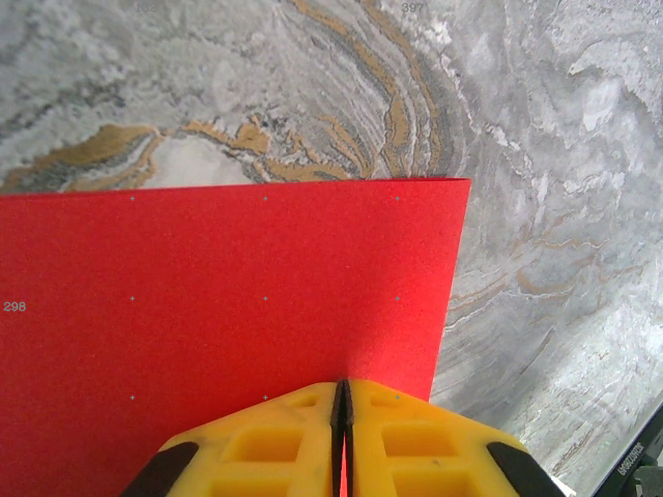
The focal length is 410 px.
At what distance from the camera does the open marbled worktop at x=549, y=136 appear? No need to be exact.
12 cm
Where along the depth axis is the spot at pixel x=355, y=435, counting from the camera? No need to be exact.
6 cm
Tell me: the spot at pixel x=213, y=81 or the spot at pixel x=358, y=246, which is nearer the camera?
the spot at pixel x=213, y=81
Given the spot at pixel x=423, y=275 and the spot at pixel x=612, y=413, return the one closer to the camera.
the spot at pixel x=423, y=275
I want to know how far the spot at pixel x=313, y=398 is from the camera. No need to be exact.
8 cm
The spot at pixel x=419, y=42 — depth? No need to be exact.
8 cm
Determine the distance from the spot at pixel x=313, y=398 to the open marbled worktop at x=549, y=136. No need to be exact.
10 cm
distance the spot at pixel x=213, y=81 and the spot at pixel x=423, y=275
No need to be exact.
6 cm
